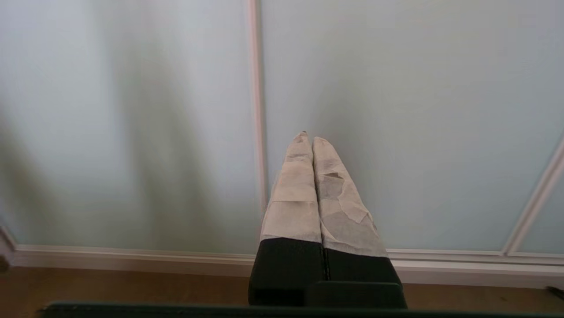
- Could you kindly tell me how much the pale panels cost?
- I can't tell from the photo.
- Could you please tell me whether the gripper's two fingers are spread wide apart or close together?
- Close together
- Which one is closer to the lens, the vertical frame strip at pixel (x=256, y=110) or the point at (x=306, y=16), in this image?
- The point at (x=306, y=16)
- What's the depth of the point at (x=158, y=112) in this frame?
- 0.701m
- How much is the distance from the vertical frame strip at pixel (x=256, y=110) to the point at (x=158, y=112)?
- 0.244m
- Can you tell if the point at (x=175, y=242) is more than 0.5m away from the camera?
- Yes
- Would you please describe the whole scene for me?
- Two gripper fingers, black at the base and wrapped in pale tape toward the tips, point forward from the bottom of the view. Behind them are large, pale bluish panels divided by light-coloured strips, with soft shadows on the left. A strip of brown floor shows along the bottom.
